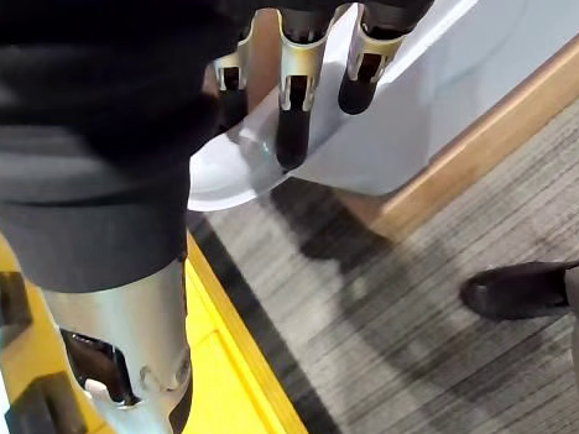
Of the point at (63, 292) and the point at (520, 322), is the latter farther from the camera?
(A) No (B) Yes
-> B
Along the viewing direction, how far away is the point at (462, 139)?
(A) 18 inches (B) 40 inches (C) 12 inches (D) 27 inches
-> A
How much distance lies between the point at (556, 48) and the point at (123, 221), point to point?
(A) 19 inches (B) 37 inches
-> A
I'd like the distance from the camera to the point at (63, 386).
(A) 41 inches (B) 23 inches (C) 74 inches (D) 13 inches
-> B
